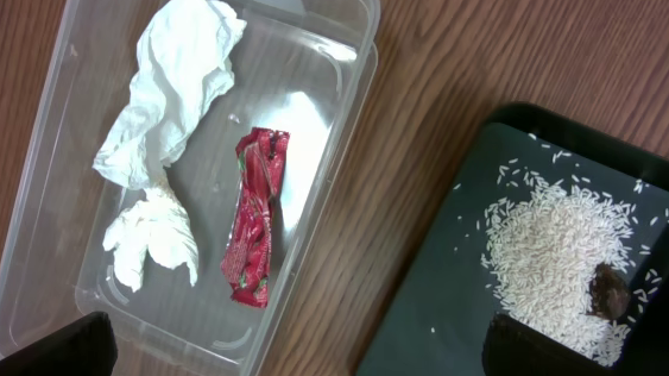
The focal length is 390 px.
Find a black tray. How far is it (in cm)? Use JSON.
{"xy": [421, 368], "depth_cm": 32.0}
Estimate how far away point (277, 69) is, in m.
0.318
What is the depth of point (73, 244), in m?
0.336
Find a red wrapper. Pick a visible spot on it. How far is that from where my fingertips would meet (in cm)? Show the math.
Where the fingertips would meet: pixel (296, 334), depth ≈ 9.5 cm
Red wrapper: pixel (262, 146), depth ≈ 30.7 cm
Ahead = object depth - fingertip depth = 30.7 - 9.5 = 21.2 cm
Right of the fingertips ≈ -2.8 cm
Down from the fingertips ≈ -7.1 cm
Distance = √(ahead² + right² + down²) = √(21.2² + (-2.8)² + (-7.1)²) = 22.5 cm
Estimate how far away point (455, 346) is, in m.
0.313
